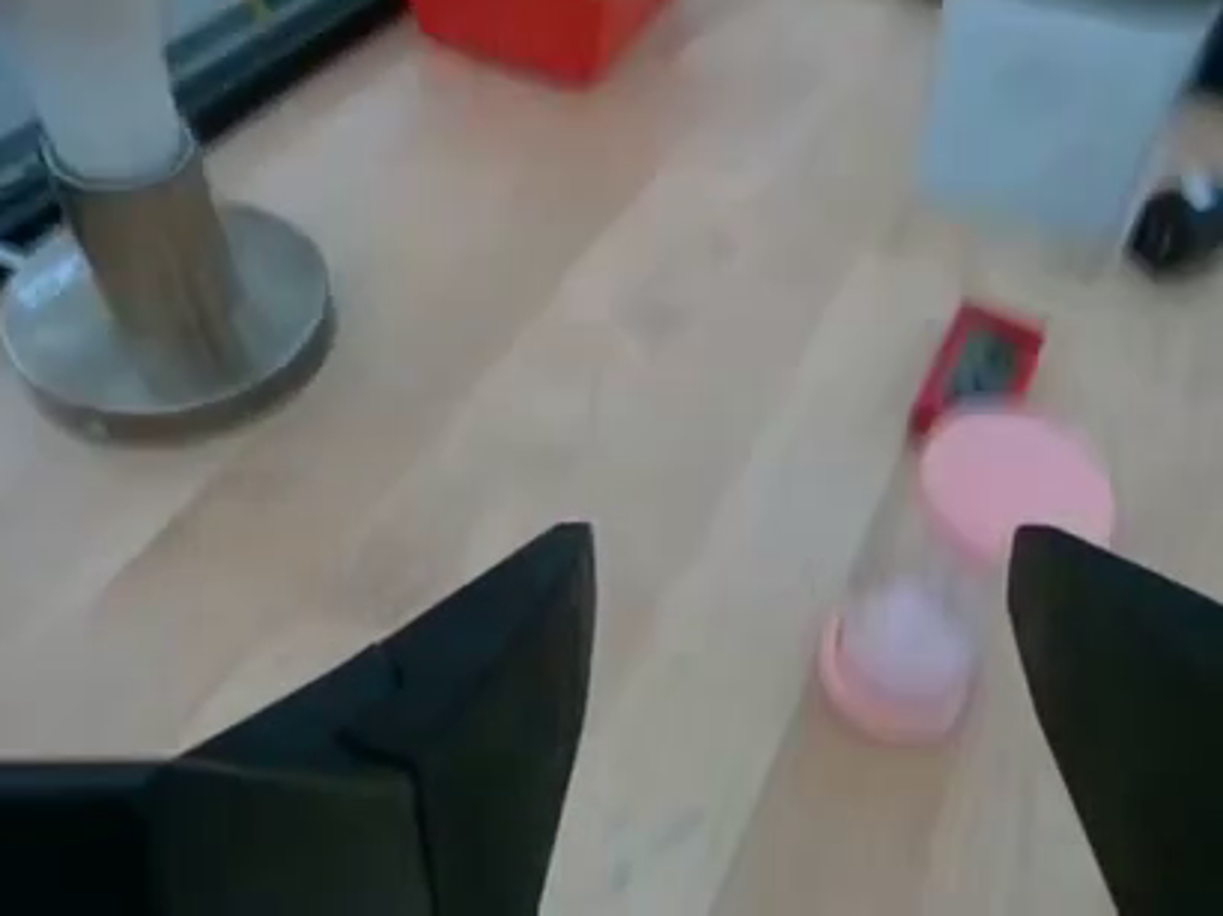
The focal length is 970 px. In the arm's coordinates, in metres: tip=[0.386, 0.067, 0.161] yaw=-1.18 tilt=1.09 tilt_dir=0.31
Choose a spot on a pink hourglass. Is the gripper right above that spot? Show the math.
Pink hourglass: pixel (959, 574)
Going straight down, the gripper lands: below the image
Gap right in the image ≈ 0.057 m
Gap up in the image ≈ 0.052 m
Image right, in the arm's axes = (cos(yaw), sin(yaw)) = (cos(-1.18), sin(-1.18)) = (0.381, -0.925)
Image up, in the arm's axes = (-sin(yaw), cos(yaw)) = (0.925, 0.381)
Move = gap right × image right + gap up × image up = 0.057 × (0.381, -0.925) + 0.052 × (0.925, 0.381) = (0.070, -0.033) m
Target = tip + move = (0.386, 0.067) + (0.070, -0.033) = (0.456, 0.034) m
Length of the move = √(0.070² + (-0.033)²) = 0.077 m
Lined up (within 0.02 m)? 0.077 ≥ 0.02, so no
